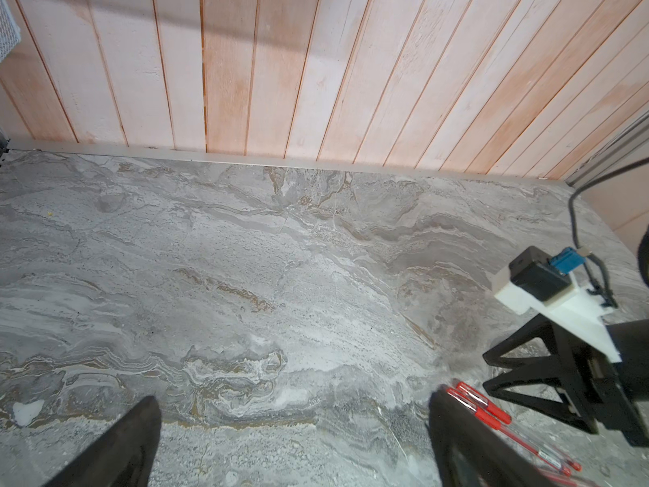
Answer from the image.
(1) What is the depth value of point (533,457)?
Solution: Its depth is about 322 mm.
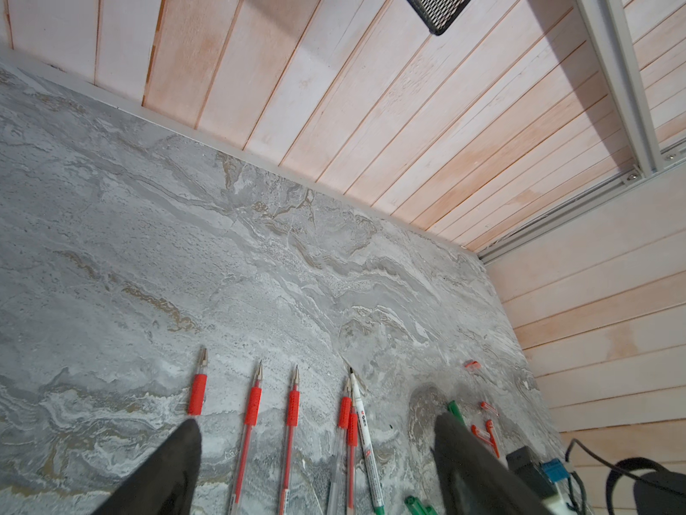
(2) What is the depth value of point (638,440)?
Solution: Its depth is about 626 mm.
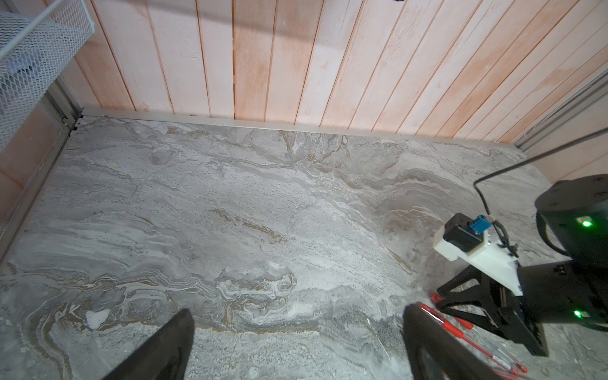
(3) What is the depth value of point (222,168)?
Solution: Its depth is about 365 mm.
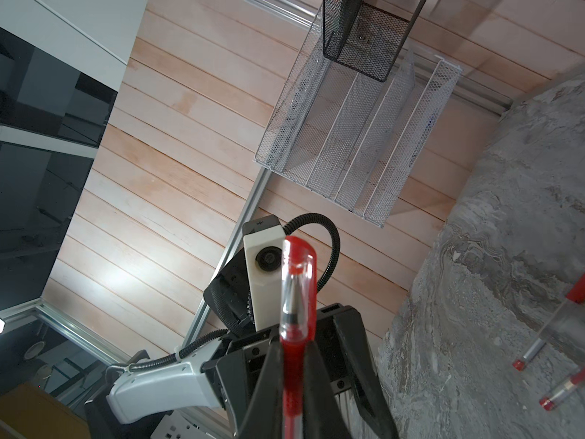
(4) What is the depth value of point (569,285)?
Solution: Its depth is about 250 mm.
